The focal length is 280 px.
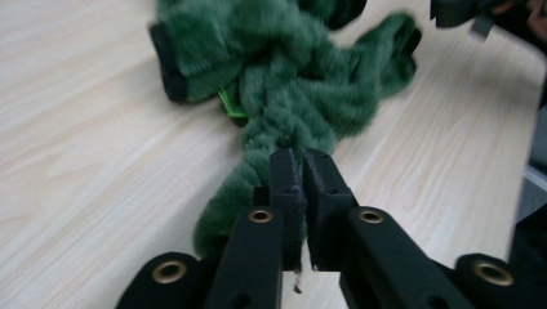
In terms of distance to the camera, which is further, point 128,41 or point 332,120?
point 128,41

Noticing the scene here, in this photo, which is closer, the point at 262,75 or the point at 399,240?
the point at 399,240

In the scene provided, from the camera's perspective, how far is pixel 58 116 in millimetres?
175

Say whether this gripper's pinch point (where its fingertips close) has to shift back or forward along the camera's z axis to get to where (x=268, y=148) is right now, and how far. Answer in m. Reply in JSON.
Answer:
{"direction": "forward", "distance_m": 0.036}

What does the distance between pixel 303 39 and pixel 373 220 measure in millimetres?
131

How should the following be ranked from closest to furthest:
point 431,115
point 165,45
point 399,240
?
1. point 399,240
2. point 165,45
3. point 431,115

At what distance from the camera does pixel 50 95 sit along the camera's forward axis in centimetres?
18.2

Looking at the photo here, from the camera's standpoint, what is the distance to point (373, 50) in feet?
0.61

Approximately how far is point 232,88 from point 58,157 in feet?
0.37

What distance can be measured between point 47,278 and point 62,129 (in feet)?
0.29

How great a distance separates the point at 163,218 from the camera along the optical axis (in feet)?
0.51

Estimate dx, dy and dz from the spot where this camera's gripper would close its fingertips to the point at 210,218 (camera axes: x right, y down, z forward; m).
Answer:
(-0.036, 0.020, 0.003)

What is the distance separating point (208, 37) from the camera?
0.545ft

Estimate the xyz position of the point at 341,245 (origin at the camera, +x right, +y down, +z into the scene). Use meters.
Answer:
(0.019, 0.026, 0.078)

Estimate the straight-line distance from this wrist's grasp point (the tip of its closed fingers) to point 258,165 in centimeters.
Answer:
2.6

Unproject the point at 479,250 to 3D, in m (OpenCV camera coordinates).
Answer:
(0.137, 0.064, 0.183)

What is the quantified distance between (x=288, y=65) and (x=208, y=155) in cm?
7.7

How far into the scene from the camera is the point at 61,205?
0.491 ft

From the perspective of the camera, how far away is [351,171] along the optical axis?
195mm

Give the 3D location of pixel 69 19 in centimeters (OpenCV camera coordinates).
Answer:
(-16.0, -10.6, 21.9)

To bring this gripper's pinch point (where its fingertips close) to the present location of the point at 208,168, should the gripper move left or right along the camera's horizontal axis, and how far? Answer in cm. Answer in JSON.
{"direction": "left", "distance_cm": 5.1}

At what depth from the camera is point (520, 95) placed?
0.924 feet

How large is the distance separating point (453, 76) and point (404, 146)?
12.1cm

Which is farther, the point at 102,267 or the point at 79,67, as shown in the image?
the point at 79,67

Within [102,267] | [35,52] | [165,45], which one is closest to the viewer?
[102,267]

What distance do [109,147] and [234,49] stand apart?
9.8 cm

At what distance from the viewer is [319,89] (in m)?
0.17
